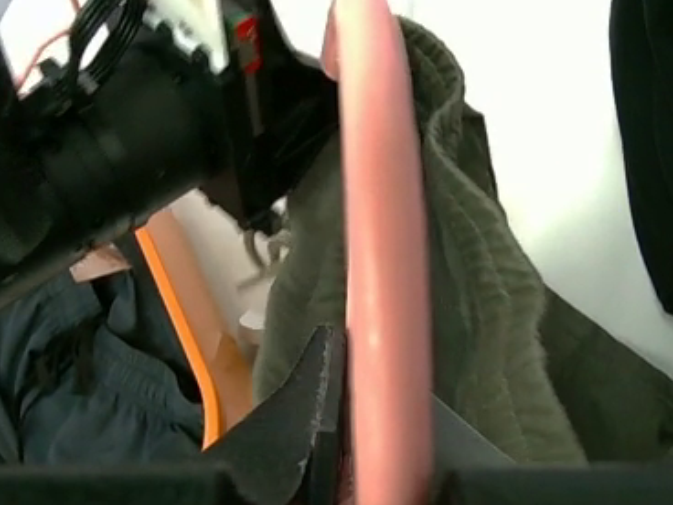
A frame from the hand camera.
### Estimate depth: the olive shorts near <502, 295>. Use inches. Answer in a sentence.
The olive shorts near <502, 295> has a depth from the camera of 9.3in.

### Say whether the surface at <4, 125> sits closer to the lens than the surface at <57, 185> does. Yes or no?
yes

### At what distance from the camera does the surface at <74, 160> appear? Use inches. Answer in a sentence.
The surface at <74, 160> appears at a camera distance of 8.9in.

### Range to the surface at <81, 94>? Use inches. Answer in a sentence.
The z-distance from the camera to the surface at <81, 94> is 9.1in.

